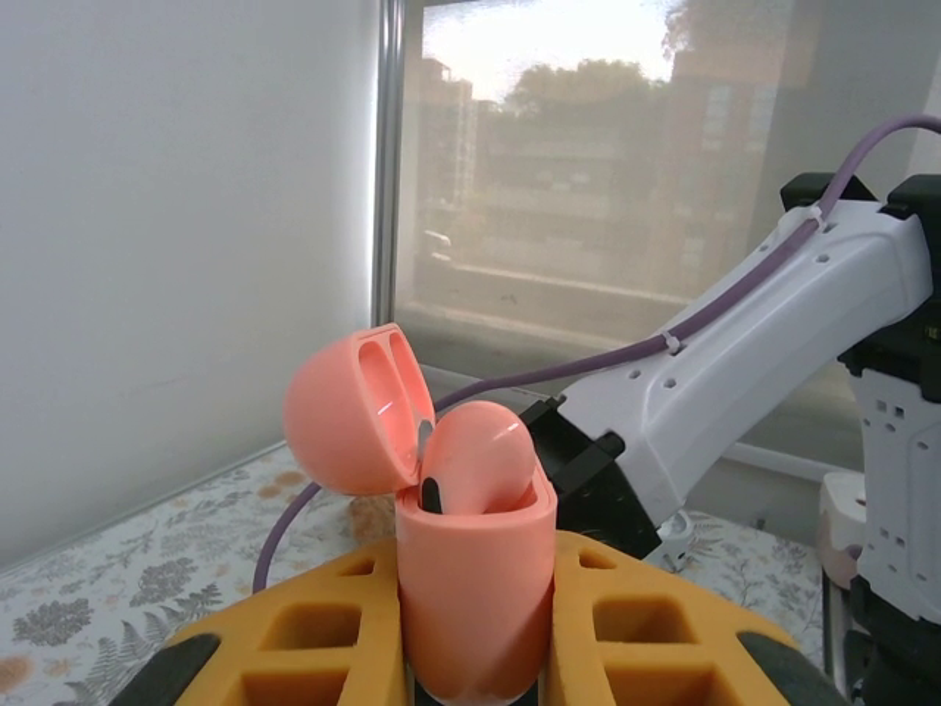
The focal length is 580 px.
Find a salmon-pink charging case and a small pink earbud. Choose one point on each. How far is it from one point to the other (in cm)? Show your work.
Salmon-pink charging case: pixel (475, 572), depth: about 7.0 cm
Small pink earbud: pixel (478, 456), depth: about 7.6 cm
Gap across the image: about 1.3 cm
Depth gap = 7.6 - 7.0 = 0.6 cm
Distance = sqrt(gap across the image^2 + depth gap^2) = sqrt(1.3^2 + 0.6^2) = 1.4 cm
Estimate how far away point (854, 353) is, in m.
0.34
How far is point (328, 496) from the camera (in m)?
0.74
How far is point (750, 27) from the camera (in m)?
0.72
